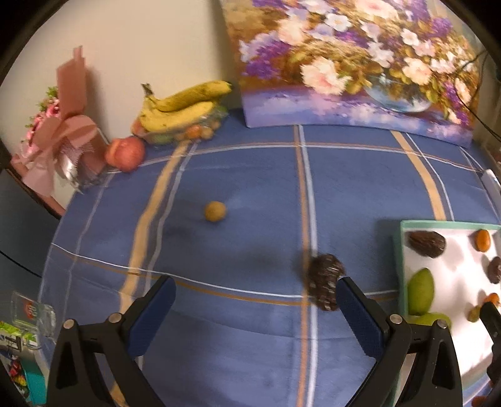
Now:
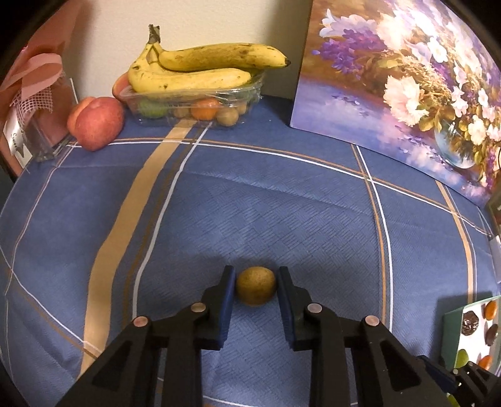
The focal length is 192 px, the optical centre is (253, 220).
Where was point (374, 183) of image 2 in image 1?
[306, 147]
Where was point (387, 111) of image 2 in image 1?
[312, 91]
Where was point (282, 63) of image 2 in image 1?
[228, 89]
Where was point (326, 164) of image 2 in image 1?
[268, 144]
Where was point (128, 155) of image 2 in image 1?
[153, 169]
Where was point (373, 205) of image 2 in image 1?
[298, 161]
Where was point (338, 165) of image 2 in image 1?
[277, 142]
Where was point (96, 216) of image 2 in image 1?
[139, 204]
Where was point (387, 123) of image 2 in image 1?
[317, 100]
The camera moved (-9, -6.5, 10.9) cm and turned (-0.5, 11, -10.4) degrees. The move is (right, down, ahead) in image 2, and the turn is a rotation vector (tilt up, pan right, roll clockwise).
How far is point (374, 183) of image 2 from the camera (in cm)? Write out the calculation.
In image 1: (306, 147)
Lens distortion: too large to triangulate
Estimated depth ≈ 18.8 cm
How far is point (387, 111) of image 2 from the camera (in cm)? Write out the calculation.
In image 1: (312, 91)
Lens distortion: too large to triangulate
Estimated depth ≈ 17.9 cm
